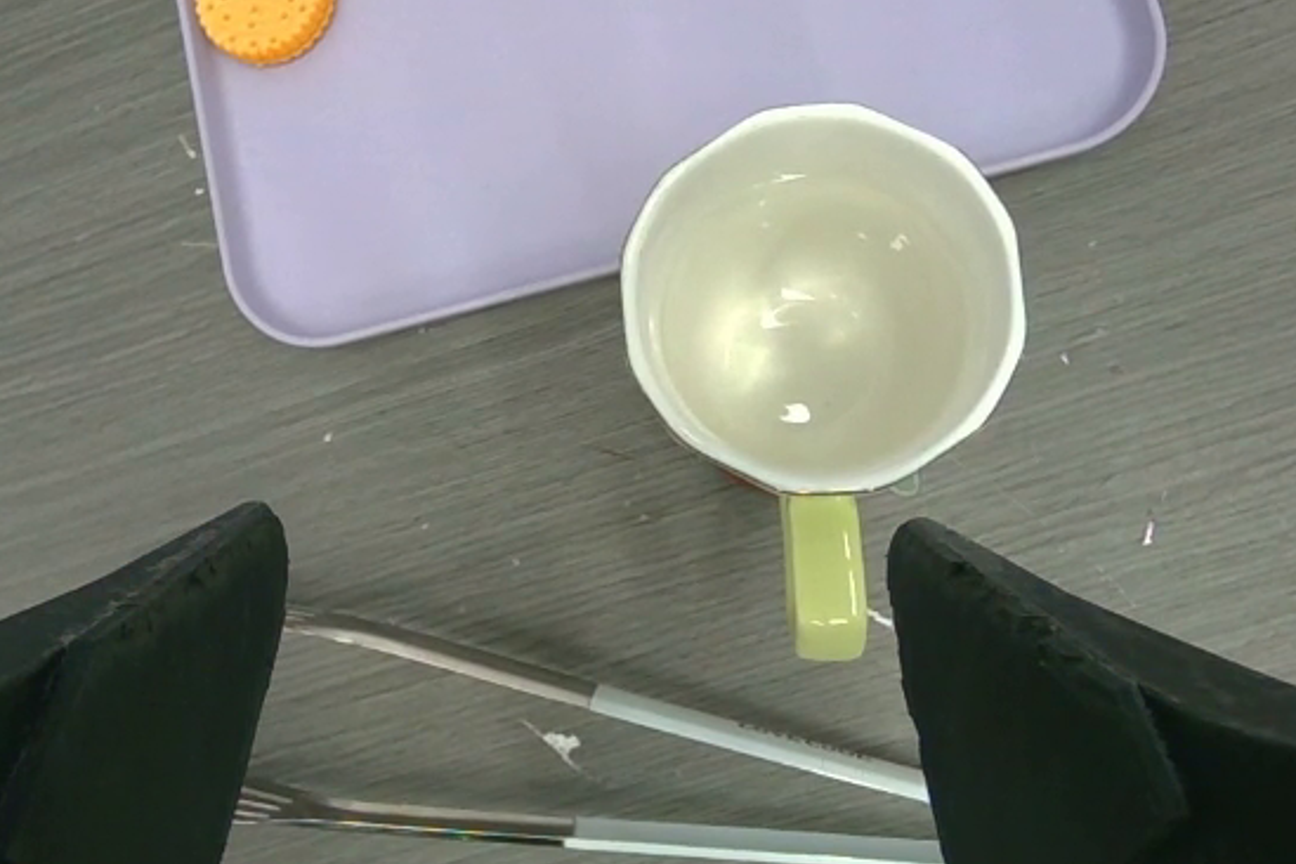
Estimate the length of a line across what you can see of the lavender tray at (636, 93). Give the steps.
Actual size ≈ 31.4 cm
Opposite edges: (194, 93), (1150, 93)
Apparent size = 1150 - 194 = 956 px
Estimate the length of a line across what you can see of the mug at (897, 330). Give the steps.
Actual size ≈ 7.6 cm
Opposite edges: (695, 450), (1018, 260)
Apparent size = √((1018 - 695)² + (450 - 260)²) = 375 px
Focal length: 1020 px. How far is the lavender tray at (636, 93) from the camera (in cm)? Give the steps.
Distance = focal length × actual size / apparent size = 1020 × 31.4 / 956 = 33.5 cm
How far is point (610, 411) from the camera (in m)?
0.332
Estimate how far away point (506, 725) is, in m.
0.327
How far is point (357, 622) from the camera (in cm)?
33.4
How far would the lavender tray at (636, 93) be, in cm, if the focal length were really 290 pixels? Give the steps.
Distance = focal length × actual size / apparent size = 290 × 31.4 / 956 = 9.5 cm
